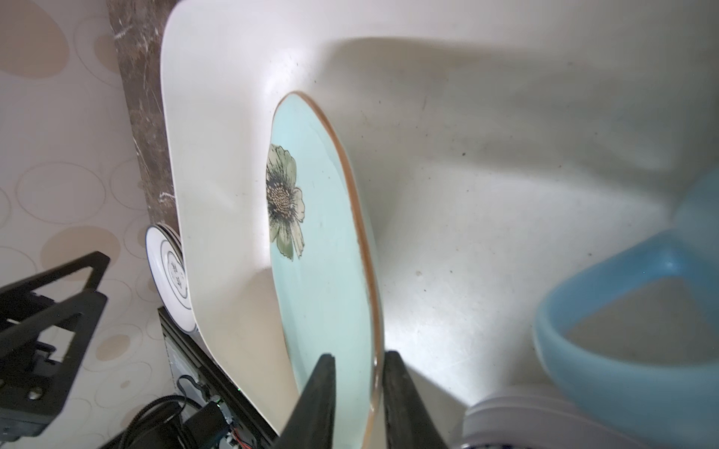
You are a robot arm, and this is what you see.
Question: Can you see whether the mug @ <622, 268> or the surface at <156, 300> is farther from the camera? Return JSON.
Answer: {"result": "surface at <156, 300>"}

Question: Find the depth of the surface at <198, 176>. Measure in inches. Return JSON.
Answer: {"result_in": 8.0}

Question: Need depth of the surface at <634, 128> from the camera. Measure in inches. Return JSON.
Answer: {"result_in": 4.0}

